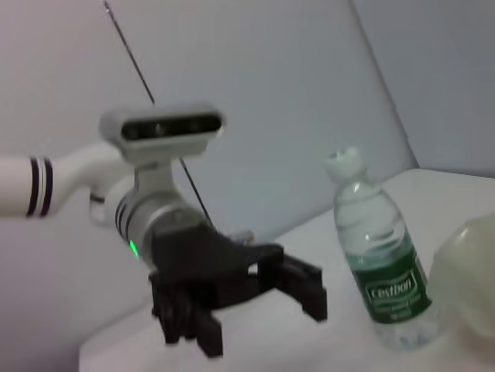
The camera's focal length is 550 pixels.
max dimension of the bottle seen at (380, 263) (cm):
17.7
the bottle seen at (380, 263) span across (cm):
5.7
